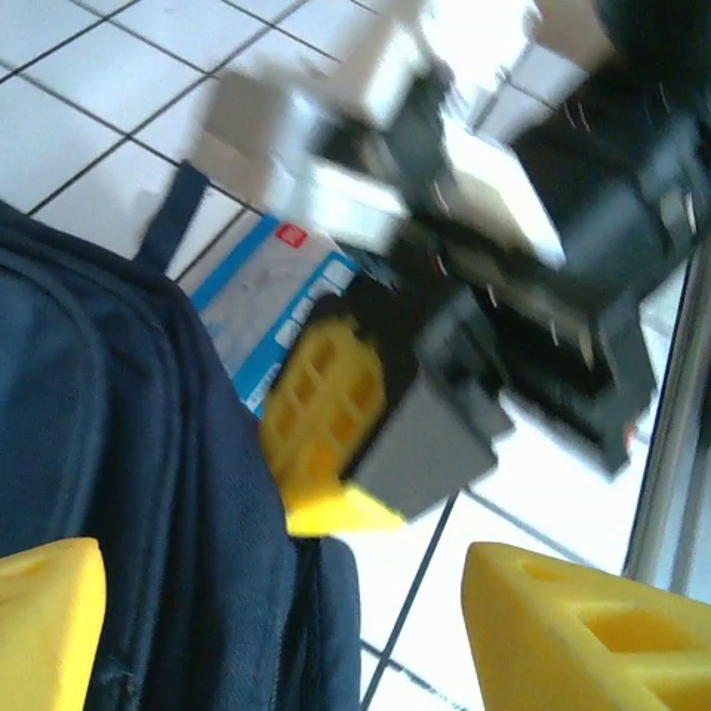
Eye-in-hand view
I need to move sideways to line up with the flat blue-and-white cover at pixel 261,296, and the move is 1.0 centimetres to the left.
The flat blue-and-white cover at pixel 261,296 lies ahead of the gripper tips, along the gripper axis, by 26.9 centimetres.
